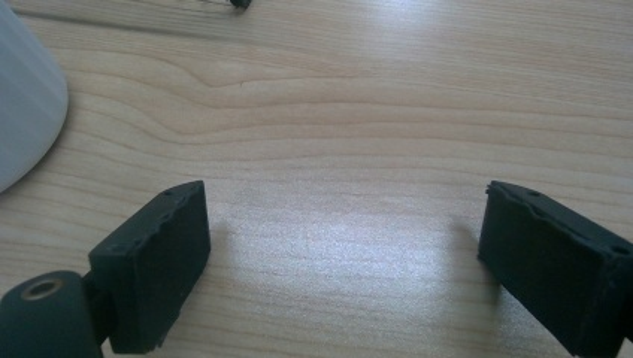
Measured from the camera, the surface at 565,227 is 65 millimeters away.
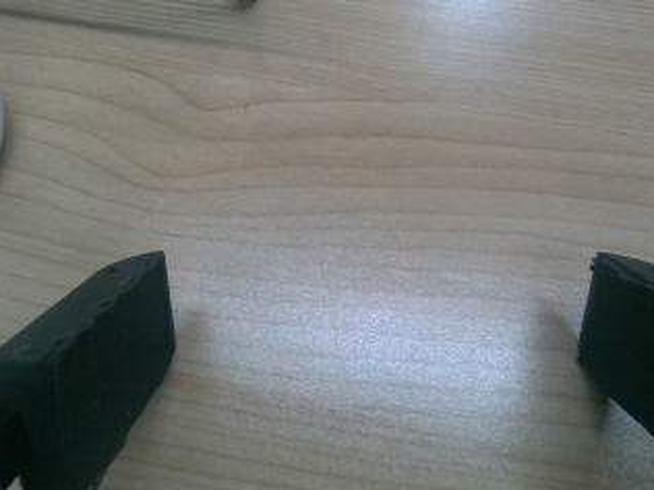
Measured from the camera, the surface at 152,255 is 80 millimeters away.
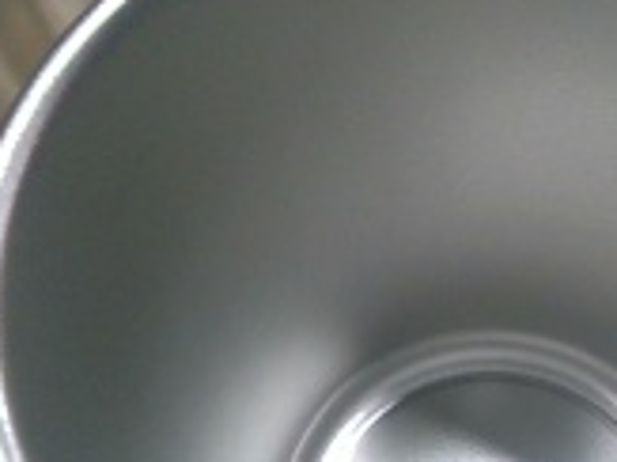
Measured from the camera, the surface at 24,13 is 200 millimeters away.
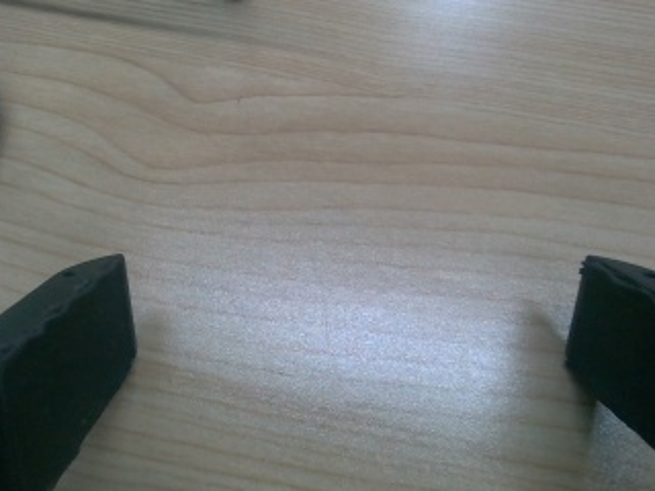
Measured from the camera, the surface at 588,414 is 94 millimeters away.
